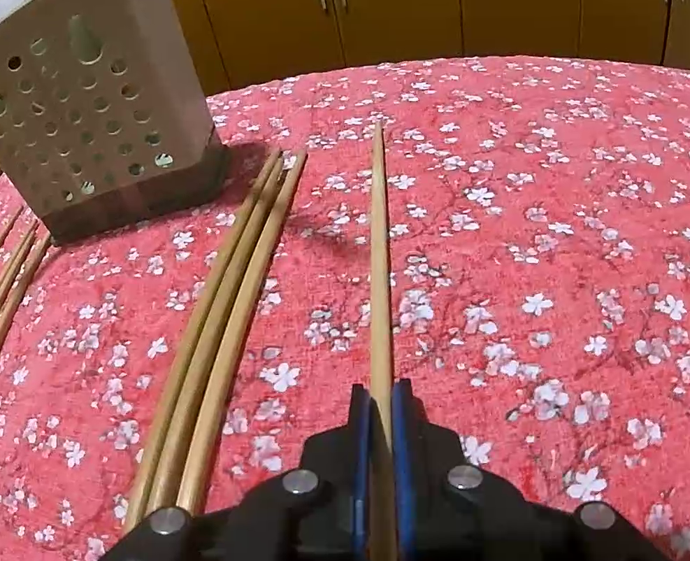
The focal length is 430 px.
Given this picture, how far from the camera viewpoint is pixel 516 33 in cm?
113.1

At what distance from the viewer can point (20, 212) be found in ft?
0.95

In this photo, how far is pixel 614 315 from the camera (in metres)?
0.13

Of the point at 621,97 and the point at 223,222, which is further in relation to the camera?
the point at 621,97

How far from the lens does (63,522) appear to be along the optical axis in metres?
0.12

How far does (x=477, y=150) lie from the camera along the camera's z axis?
21.1 cm

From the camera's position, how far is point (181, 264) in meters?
0.19

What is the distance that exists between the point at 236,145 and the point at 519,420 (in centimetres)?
22.7

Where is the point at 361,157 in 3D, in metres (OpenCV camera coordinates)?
(0.008, -0.066, 0.223)

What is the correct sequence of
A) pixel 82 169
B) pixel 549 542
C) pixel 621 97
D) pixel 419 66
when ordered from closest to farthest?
1. pixel 549 542
2. pixel 82 169
3. pixel 621 97
4. pixel 419 66

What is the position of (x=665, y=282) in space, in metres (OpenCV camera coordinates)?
(0.125, 0.000, 0.134)

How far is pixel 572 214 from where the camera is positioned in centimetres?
16.8

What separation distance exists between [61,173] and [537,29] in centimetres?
140.7

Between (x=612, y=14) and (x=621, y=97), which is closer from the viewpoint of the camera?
(x=621, y=97)

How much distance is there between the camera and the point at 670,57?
3.578 ft

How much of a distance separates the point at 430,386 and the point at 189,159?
0.16 meters

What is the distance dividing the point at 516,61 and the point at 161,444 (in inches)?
13.45

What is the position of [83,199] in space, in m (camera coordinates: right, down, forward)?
(-0.153, -0.048, 0.214)

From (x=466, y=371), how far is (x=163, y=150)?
0.578ft

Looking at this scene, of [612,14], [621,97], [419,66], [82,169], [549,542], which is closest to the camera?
[549,542]

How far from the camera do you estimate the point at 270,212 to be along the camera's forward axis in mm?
201

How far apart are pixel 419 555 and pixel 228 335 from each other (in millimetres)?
111
